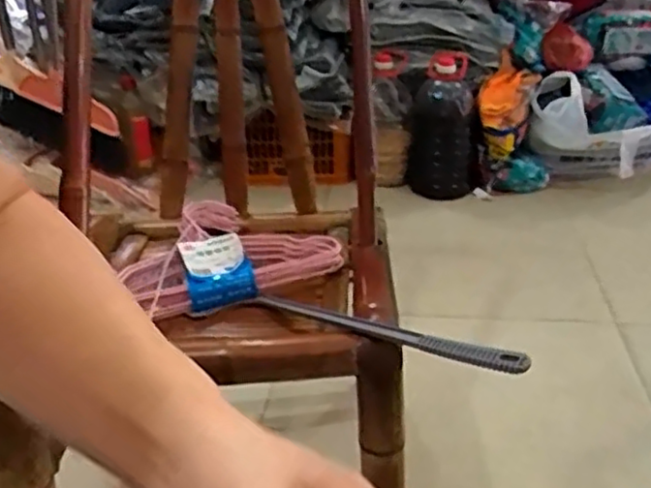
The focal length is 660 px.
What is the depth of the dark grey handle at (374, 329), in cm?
63.5
